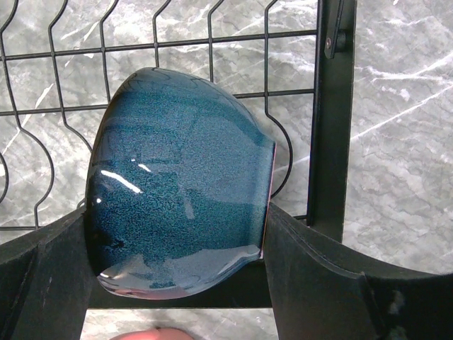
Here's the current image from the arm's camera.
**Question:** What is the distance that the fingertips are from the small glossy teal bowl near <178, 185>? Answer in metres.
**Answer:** approx. 0.037 metres

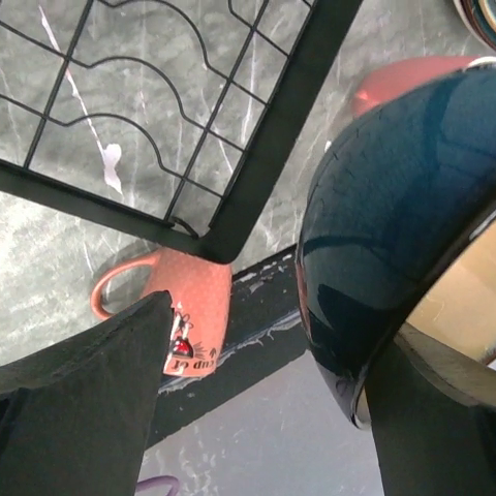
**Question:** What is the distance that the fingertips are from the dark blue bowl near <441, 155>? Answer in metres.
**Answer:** approx. 0.077 metres

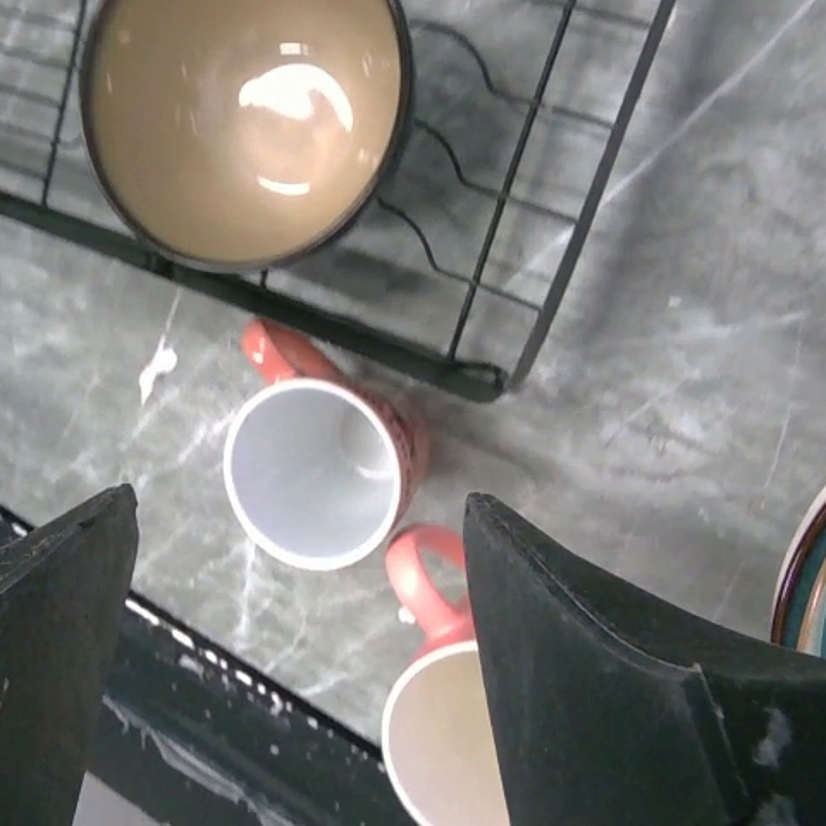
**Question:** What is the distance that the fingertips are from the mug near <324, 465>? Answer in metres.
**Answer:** approx. 0.201 metres

